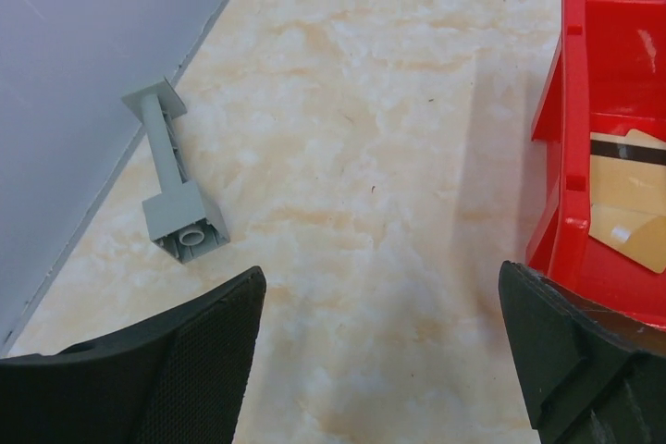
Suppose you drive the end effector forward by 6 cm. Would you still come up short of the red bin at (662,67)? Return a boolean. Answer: true
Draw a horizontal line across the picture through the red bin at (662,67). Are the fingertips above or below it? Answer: below
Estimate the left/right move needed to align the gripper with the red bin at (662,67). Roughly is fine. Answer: right 15 cm
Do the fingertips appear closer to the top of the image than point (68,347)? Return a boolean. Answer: true
